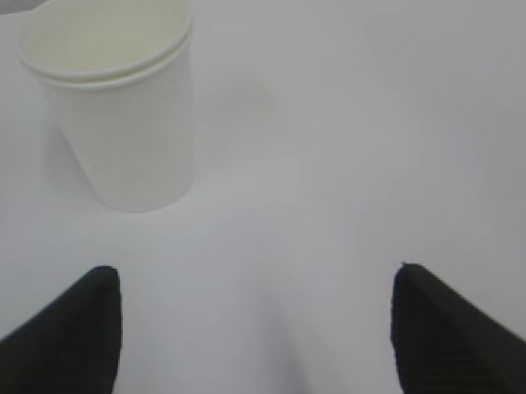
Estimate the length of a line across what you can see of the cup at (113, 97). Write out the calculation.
True size: about 6.0 cm
Opposite edges: (46, 98), (191, 96)
Size in pixels = sqrt((191 - 46)^2 + (98 - 96)^2) = 145 px
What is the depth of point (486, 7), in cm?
37.6
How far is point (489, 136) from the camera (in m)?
0.28
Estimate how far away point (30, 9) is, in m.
0.44
